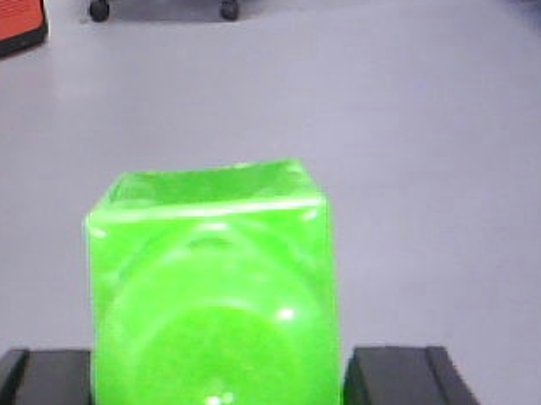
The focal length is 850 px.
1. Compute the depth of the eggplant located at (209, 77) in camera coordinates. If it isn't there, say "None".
None
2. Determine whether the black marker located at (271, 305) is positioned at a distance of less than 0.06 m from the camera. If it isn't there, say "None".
None
